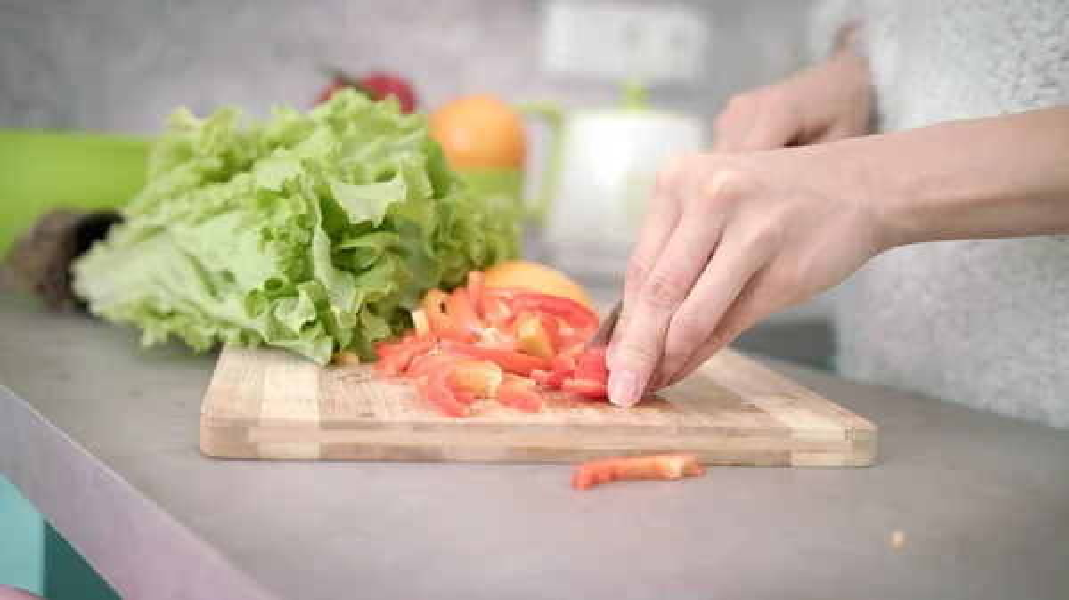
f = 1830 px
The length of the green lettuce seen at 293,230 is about 0.27 m.
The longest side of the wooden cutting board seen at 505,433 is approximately 0.34 m.
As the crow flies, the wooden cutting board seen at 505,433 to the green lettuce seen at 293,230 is 0.21 m.
